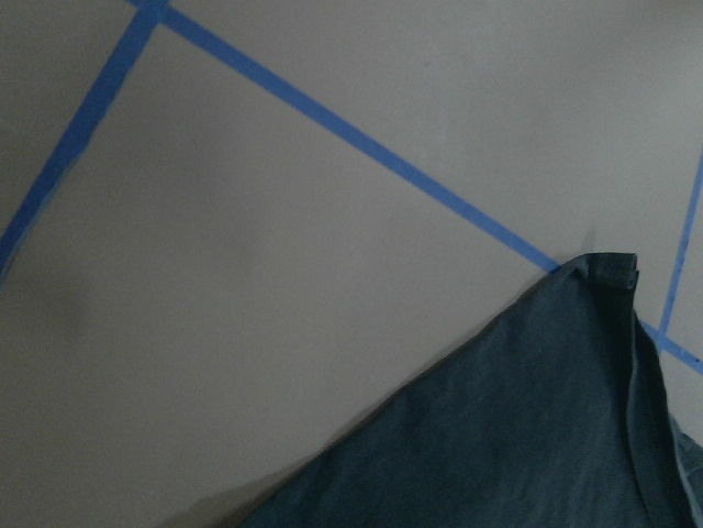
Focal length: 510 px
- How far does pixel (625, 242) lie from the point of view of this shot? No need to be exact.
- 0.33m
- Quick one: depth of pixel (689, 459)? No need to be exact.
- 0.35m
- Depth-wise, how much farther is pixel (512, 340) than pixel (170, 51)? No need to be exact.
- 0.07m
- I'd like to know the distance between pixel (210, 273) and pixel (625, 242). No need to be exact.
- 0.26m
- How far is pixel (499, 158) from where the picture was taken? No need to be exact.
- 0.29m
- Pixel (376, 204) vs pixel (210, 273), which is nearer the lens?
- pixel (210, 273)
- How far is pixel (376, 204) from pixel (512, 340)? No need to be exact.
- 0.11m
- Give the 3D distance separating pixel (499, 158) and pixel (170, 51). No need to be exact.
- 0.18m
